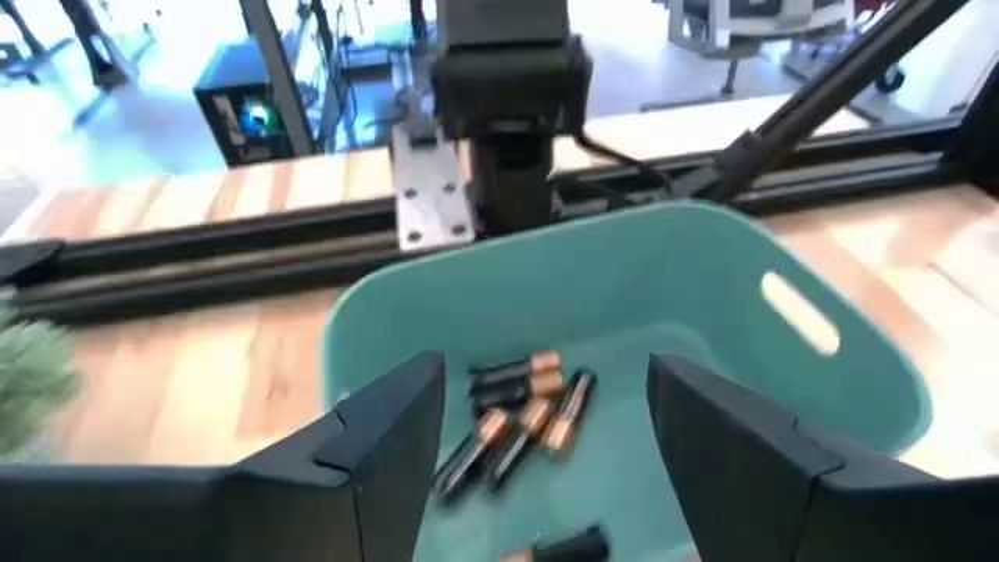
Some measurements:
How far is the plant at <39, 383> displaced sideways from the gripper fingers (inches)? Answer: About 6.9 inches to the left.
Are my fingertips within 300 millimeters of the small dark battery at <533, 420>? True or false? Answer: true
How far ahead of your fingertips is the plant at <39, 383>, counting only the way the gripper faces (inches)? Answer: Close to 2.3 inches.
